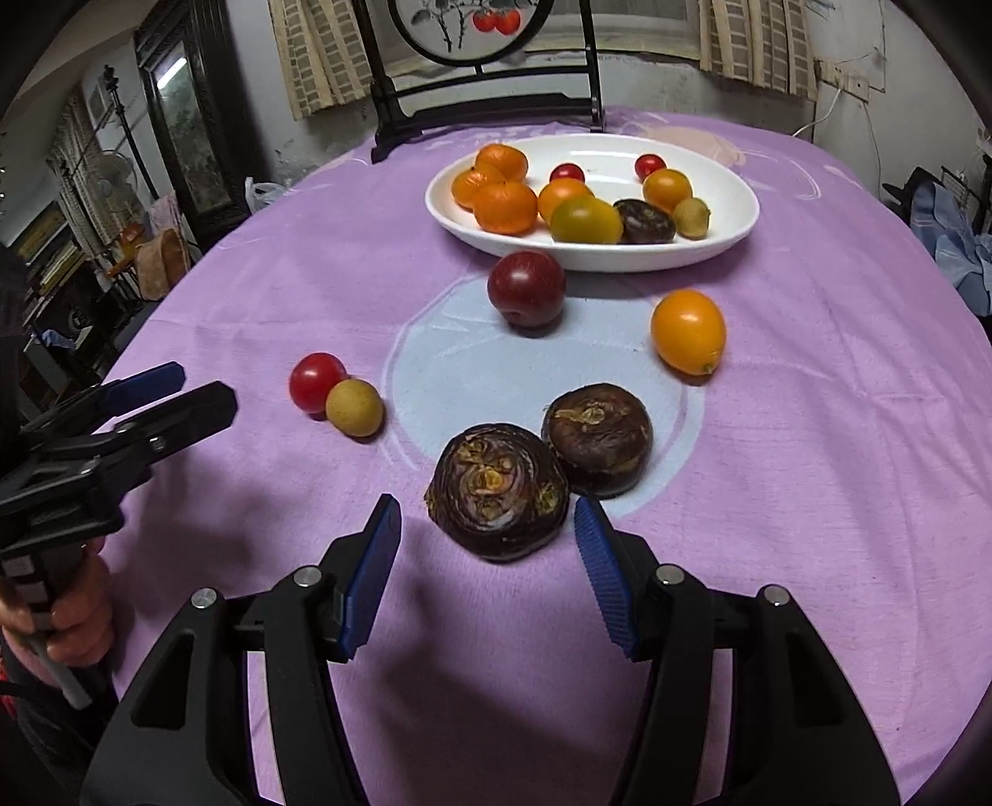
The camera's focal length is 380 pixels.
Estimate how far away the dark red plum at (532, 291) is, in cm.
18.3
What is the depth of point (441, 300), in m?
0.22
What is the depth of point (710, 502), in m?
0.12
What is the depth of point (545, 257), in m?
0.17
